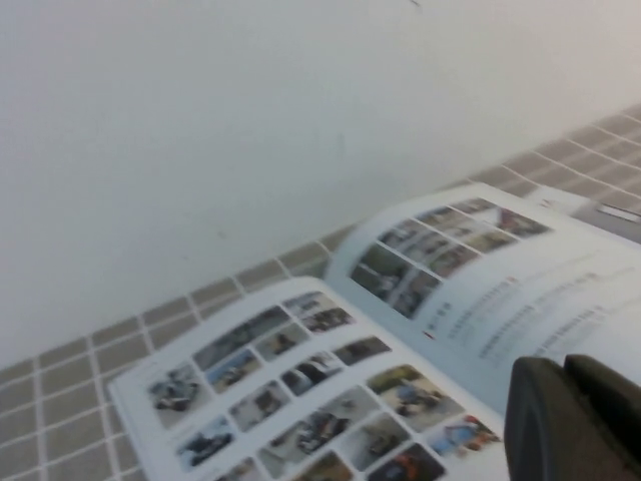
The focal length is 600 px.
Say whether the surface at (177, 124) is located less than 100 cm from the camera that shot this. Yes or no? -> yes
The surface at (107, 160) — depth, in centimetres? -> about 49.7 cm
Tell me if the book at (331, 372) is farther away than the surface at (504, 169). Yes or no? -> no
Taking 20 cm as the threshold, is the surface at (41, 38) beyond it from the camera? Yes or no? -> yes
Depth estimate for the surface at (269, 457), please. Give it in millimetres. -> about 387 mm
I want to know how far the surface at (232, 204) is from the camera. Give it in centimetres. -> about 57.9 cm
